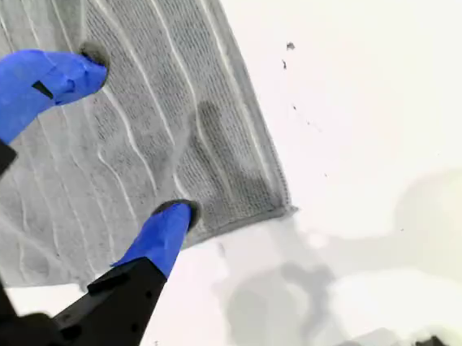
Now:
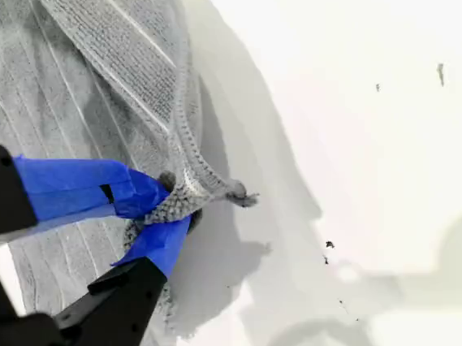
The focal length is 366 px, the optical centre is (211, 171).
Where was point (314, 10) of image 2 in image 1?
out of view
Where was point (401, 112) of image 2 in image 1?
out of view
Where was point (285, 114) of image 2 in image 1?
out of view
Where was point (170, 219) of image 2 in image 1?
moved
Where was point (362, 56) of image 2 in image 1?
out of view
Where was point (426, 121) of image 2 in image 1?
out of view
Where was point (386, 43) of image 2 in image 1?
out of view
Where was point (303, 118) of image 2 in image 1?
out of view
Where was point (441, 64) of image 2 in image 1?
out of view
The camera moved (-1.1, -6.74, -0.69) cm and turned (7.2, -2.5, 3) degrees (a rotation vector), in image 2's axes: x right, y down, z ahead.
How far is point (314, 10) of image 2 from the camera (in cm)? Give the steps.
Match in image 1: out of view, so can't triangulate
Depth: about 15.7 cm
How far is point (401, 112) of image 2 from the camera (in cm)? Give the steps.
Match in image 1: out of view, so can't triangulate
Depth: about 14.7 cm
